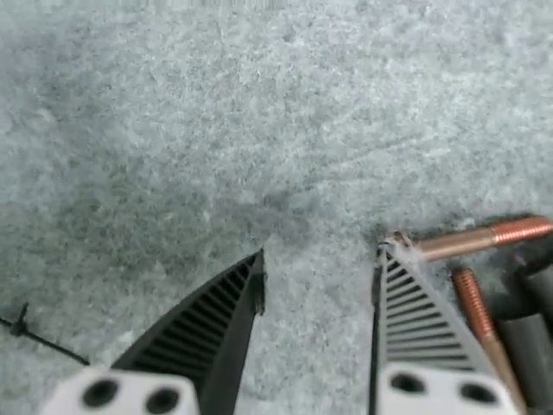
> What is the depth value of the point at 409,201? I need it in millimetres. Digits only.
174
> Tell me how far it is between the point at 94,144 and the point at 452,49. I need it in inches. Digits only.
6.9
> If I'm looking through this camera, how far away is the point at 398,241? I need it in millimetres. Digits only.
164
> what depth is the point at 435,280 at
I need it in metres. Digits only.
0.167
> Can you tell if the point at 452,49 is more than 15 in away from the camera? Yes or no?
no
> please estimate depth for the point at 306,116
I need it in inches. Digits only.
7.2
